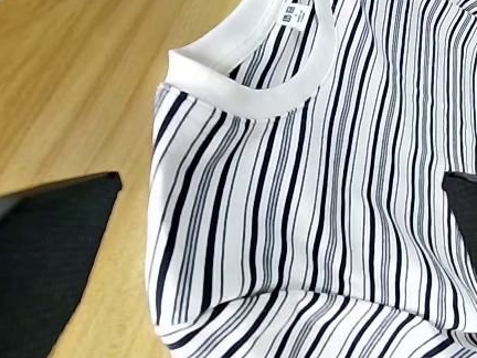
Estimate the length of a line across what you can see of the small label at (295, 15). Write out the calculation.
Actual size ≈ 2.0 cm
Edge pixels: (282, 11), (307, 19)
Size in pixels = √((307 - 282)² + (19 - 11)²) = 26 px
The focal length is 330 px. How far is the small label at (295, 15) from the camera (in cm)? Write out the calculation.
Depth = focal length · actual size / size in pixels = 330 · 2.0 / 26 = 25.4 cm
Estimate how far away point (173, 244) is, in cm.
15.7
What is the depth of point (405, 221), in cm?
22.4
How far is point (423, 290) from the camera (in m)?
0.207
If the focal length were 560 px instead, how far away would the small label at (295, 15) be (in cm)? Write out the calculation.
Depth = focal length · actual size / size in pixels = 560 · 2.0 / 26 = 43.1 cm
